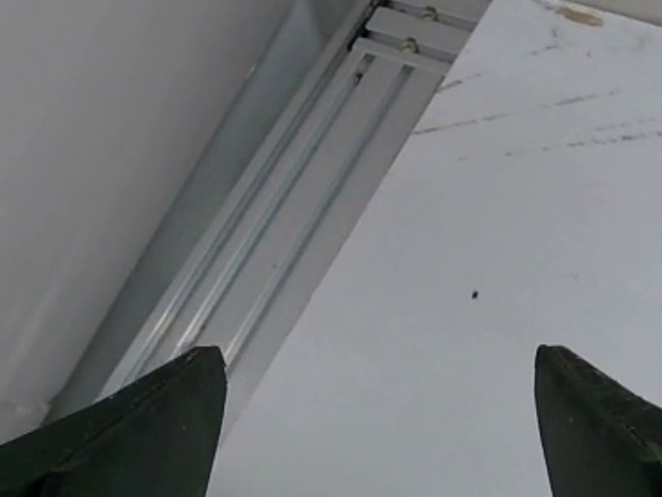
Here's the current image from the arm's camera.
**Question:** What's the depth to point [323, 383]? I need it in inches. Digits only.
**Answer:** 14.4

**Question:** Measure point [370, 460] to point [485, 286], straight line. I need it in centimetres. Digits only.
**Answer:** 10.8

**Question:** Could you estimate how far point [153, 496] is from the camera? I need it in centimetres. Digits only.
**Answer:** 11.0

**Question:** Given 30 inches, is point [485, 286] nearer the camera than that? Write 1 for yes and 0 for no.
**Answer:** 1

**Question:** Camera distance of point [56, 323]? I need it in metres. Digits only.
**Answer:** 0.449

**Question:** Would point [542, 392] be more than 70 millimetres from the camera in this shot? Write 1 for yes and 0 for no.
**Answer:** 1

